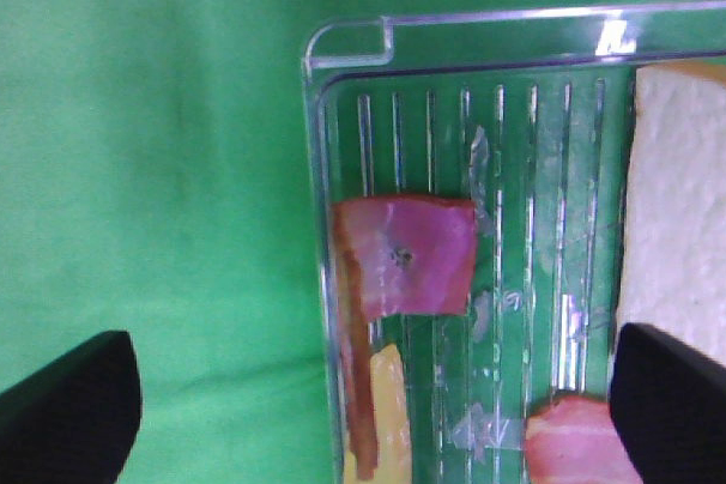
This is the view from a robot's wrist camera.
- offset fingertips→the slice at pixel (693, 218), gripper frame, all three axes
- right by 9.2cm, then up by 1.0cm, then forward by 5.7cm
